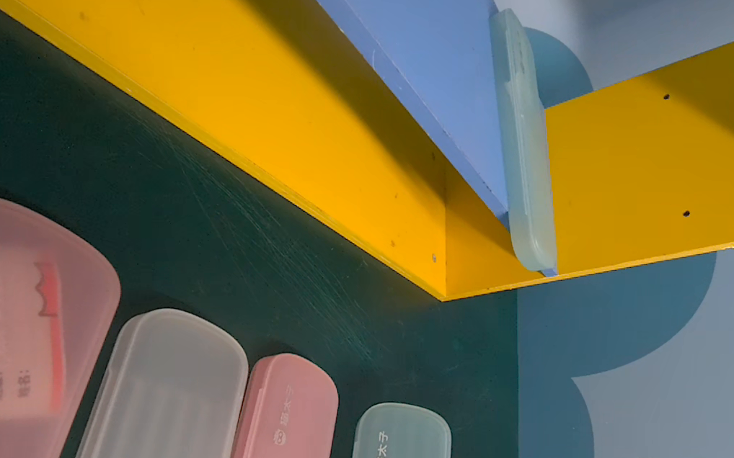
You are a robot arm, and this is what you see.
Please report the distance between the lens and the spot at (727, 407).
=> 60.9 cm
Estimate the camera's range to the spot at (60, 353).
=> 22.6 cm
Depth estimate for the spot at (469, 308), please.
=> 63.5 cm
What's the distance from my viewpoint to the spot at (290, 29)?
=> 41.8 cm
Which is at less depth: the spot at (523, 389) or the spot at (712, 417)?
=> the spot at (712, 417)
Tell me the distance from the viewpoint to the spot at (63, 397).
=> 22.2 cm
